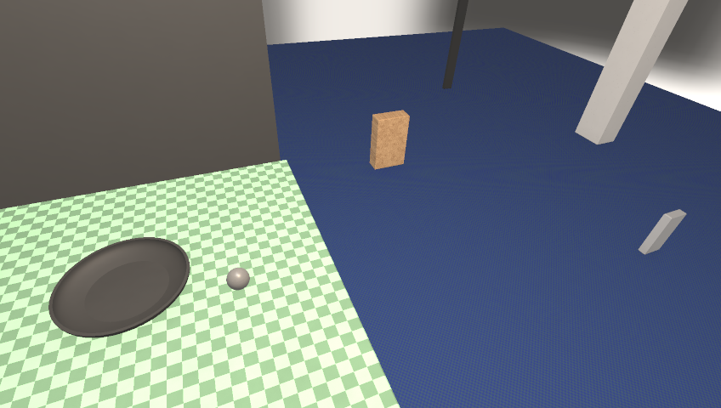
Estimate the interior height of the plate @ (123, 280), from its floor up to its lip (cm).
Approximately 2 cm
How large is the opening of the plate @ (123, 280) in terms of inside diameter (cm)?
Approximately 18 cm
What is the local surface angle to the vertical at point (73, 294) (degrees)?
Approximately 68°
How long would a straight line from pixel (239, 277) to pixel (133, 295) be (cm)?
Approximately 17 cm
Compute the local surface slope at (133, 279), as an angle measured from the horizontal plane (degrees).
Approximately 0°
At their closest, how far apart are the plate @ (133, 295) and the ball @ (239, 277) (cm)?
Approximately 6 cm
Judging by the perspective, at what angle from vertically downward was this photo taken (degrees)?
Approximately 51°
